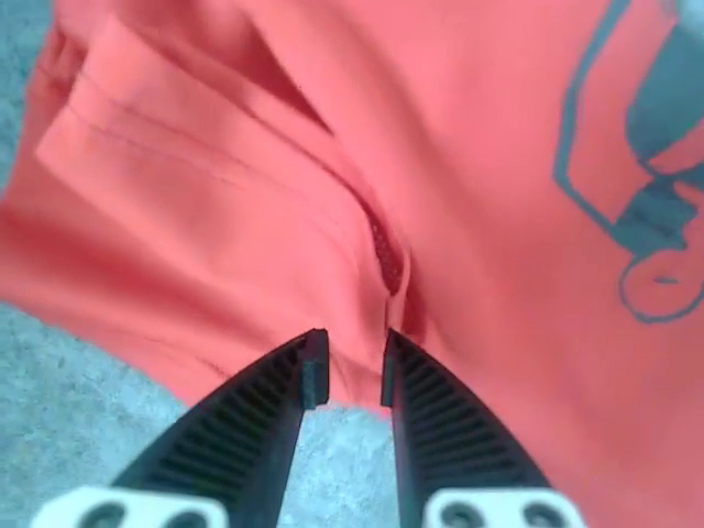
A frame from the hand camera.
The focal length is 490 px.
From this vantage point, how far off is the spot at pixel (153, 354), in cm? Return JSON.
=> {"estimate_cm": 16.4}
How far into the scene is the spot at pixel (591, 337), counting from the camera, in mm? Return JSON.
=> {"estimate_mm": 167}
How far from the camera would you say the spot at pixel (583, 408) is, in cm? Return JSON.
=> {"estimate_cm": 17.7}
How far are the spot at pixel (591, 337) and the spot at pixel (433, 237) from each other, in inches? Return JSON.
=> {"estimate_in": 2.7}
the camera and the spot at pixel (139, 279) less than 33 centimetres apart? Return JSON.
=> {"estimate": true}
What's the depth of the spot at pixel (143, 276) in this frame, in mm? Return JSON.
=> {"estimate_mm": 151}
